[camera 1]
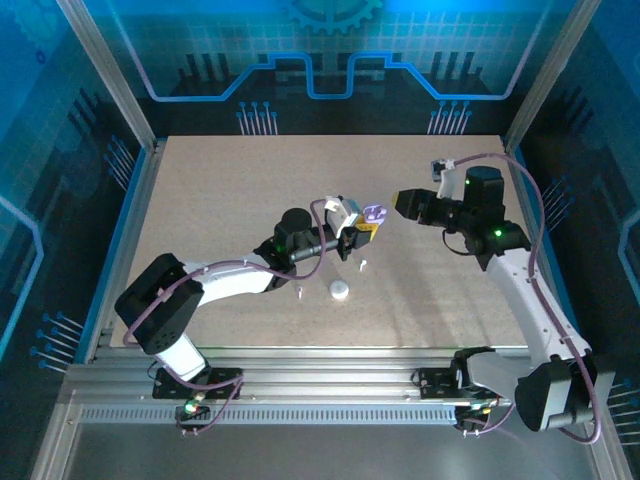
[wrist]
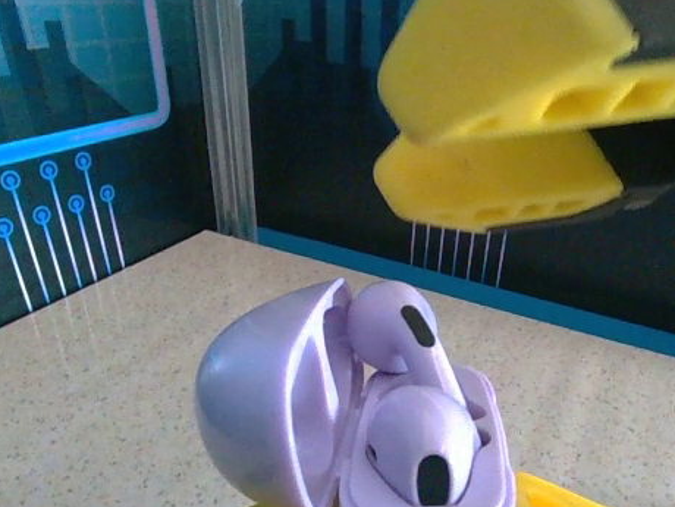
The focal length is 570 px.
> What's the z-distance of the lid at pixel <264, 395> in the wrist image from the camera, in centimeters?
~6.6 cm
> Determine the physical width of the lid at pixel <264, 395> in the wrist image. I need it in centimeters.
~1.9 cm
